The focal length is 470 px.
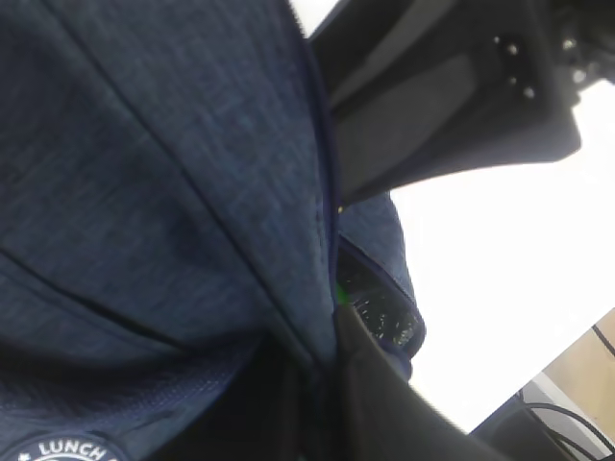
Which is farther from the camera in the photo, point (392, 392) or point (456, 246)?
point (456, 246)

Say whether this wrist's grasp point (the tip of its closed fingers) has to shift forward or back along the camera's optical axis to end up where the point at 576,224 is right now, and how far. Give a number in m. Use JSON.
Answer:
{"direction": "forward", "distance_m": 0.227}

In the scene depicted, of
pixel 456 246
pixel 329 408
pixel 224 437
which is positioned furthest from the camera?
pixel 456 246

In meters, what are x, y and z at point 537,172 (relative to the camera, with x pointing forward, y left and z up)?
(0.334, -0.161, 0.030)

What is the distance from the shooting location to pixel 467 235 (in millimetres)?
326

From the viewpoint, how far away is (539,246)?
1.122 feet

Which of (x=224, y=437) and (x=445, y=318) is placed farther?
(x=445, y=318)

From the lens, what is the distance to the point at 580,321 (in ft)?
1.18

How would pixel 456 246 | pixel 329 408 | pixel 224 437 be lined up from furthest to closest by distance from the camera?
pixel 456 246 > pixel 329 408 > pixel 224 437

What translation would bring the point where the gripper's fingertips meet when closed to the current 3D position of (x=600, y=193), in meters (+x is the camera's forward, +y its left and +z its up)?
(0.229, -0.212, 0.047)

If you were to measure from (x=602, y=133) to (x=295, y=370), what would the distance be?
1.137 ft

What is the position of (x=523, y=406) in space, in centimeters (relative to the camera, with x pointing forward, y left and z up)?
(53.5, -24.2, -21.5)

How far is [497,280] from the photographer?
33.7cm

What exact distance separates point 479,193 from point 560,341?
13.5 centimetres

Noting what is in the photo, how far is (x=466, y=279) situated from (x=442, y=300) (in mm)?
22

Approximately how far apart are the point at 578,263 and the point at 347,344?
32.1 cm

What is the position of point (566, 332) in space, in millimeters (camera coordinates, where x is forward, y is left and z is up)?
(358, -194, -89)

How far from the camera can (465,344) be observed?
1.105 feet

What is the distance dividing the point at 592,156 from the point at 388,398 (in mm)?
337

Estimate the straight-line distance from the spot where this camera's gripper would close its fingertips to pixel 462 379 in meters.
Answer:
0.26

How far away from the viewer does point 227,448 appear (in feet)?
0.21

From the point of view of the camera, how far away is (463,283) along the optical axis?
330mm

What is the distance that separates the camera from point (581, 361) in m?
1.22

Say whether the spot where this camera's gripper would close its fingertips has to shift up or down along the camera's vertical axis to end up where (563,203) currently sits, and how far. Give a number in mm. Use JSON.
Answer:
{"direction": "up", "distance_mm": 40}

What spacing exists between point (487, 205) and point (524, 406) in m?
0.33

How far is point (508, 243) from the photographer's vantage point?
0.34 meters

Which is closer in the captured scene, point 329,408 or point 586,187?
point 329,408
